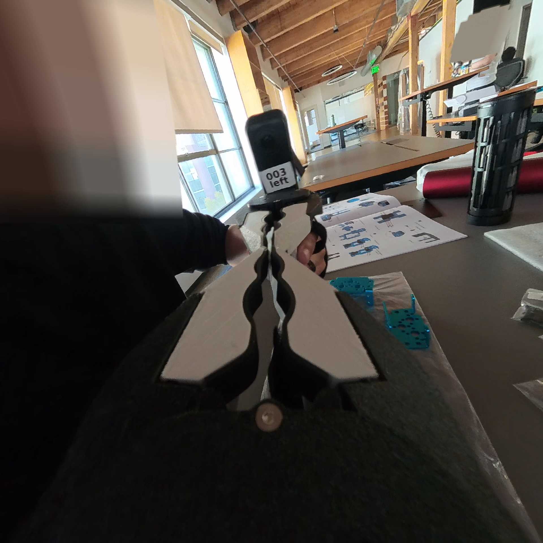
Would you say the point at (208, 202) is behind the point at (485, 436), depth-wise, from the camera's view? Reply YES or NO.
YES.
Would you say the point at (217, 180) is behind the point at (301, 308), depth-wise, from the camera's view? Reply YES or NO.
YES.
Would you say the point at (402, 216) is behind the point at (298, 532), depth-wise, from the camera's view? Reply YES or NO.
YES.
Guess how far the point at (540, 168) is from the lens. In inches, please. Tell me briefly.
Seen from the camera, the point at (540, 168) lies at a depth of 15.6 inches.
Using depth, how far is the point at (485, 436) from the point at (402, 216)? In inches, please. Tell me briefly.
The distance of the point at (485, 436) from the point at (402, 216) is about 17.0 inches.
